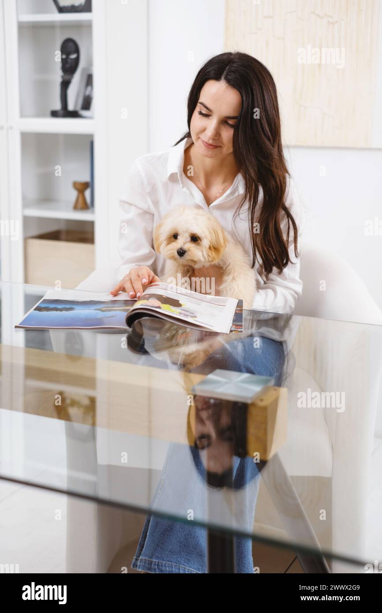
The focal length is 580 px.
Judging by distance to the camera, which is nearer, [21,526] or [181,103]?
[21,526]

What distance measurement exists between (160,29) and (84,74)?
40cm

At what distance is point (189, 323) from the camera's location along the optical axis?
1194 millimetres

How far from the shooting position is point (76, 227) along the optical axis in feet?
9.15

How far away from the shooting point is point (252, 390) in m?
0.84

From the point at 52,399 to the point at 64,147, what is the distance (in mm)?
2064

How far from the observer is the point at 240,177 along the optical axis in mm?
1675

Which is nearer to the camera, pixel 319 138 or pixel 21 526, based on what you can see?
pixel 21 526

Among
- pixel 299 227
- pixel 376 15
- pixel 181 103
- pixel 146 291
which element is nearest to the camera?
pixel 146 291

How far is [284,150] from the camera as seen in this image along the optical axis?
2338 millimetres

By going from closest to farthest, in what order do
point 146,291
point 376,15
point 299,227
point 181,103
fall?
point 146,291
point 299,227
point 376,15
point 181,103

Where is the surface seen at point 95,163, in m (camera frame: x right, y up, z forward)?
(-0.43, 0.64, 2.61)

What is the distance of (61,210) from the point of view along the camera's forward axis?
9.24ft

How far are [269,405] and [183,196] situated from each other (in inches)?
40.0

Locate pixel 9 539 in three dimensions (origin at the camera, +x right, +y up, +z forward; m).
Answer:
(-0.53, -0.68, 1.70)

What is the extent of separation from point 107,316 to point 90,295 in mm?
176

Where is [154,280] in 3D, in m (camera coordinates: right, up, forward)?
(-0.09, 0.07, 1.50)

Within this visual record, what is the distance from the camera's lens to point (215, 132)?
5.16 ft

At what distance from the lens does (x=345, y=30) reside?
7.11ft

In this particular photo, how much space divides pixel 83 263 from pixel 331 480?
6.64 ft

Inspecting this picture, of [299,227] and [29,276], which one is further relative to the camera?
[29,276]

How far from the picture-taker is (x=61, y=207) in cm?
283
